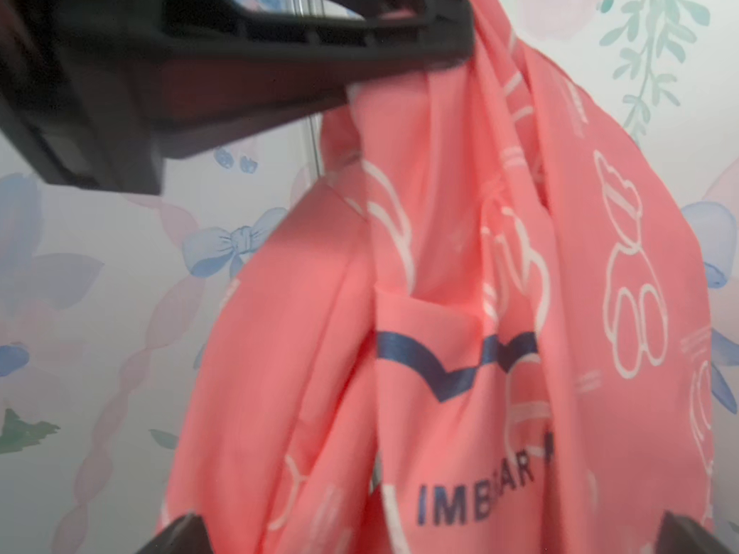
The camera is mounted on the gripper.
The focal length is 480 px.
The distance between the camera and the spot at <693, 139> comes out to 32.3 centimeters.
The estimated depth of the spot at <251, 69> from the camera is 9.6 centimeters.
Measured from the camera, the spot at <727, 282> is 32.2 centimeters away.
The spot at <597, 356> is farther from the camera than the spot at <72, 118> by 2.6 centimeters.
From the viewpoint of this photo, the spot at <322, 383> is 12.9 centimeters away.
